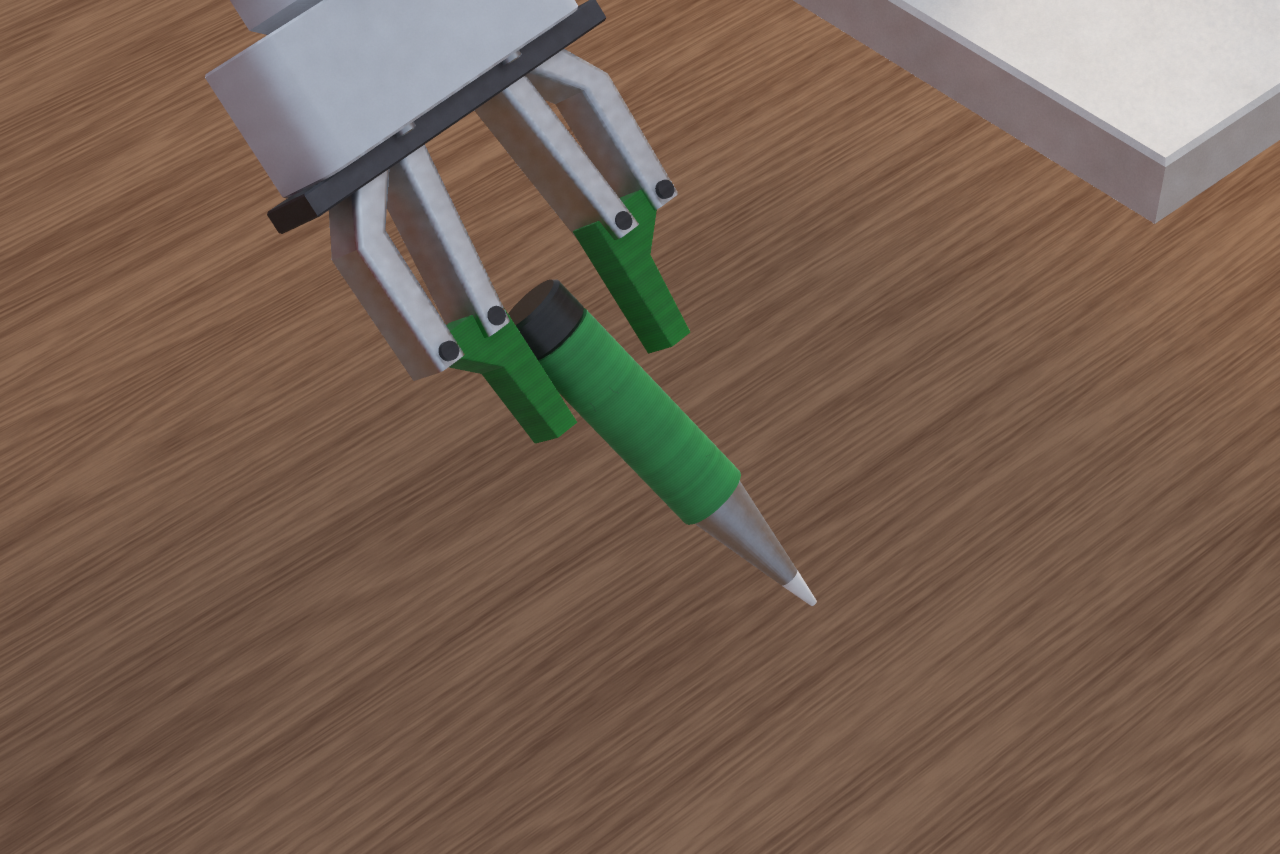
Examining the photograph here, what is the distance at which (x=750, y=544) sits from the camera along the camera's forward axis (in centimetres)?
62.0

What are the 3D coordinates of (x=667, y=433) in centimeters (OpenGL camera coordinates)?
(0.6, -0.2, -60.6)

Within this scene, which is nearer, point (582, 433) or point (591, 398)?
point (591, 398)

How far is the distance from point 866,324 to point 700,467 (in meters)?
1.404

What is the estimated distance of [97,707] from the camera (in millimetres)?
1727

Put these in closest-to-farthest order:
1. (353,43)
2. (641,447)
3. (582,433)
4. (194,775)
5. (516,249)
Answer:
(353,43), (641,447), (194,775), (582,433), (516,249)

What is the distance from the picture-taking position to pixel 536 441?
0.602 meters

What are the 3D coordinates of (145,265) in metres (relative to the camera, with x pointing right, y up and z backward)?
(-0.393, 0.128, -2.047)

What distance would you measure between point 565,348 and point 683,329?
35mm

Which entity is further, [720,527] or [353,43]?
[720,527]

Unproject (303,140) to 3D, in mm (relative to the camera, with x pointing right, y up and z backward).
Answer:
(-73, 62, -562)

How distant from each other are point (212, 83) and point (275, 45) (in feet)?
0.082

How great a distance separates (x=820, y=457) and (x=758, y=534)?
1.282 metres

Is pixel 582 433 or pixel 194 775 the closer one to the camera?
pixel 194 775

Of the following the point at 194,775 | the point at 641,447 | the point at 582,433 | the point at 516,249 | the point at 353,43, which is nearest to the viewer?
the point at 353,43

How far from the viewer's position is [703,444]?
612 mm

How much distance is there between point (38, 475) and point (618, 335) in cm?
44.9

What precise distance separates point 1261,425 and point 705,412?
0.415 m

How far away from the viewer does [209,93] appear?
2206mm

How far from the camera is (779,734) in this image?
171.3cm

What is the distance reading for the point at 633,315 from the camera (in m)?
0.618

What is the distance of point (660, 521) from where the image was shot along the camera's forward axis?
185.1 cm

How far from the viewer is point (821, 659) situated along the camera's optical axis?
1.760 meters
